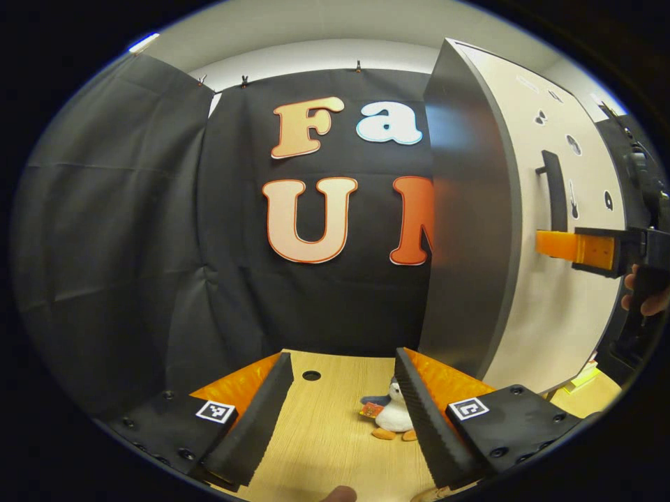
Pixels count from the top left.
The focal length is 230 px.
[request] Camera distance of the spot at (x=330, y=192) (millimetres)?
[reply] 720 millimetres
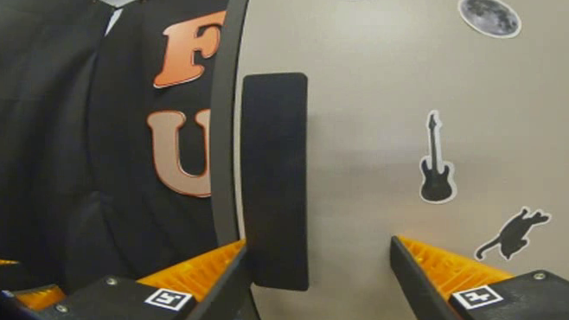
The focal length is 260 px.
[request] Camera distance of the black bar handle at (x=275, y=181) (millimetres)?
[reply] 122 millimetres
